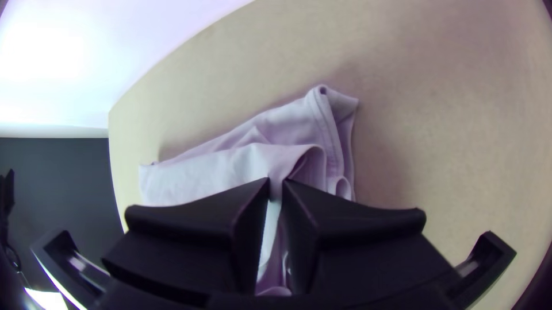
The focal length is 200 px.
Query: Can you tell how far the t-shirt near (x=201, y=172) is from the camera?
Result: 0.167 m
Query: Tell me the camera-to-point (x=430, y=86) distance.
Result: 0.110 m
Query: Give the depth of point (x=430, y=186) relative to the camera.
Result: 0.109 m
